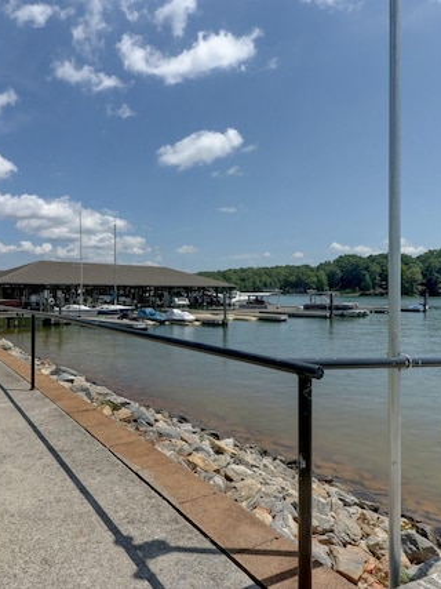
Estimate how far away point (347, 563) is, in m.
2.777
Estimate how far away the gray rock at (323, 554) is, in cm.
267.3
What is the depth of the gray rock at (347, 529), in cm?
431.8
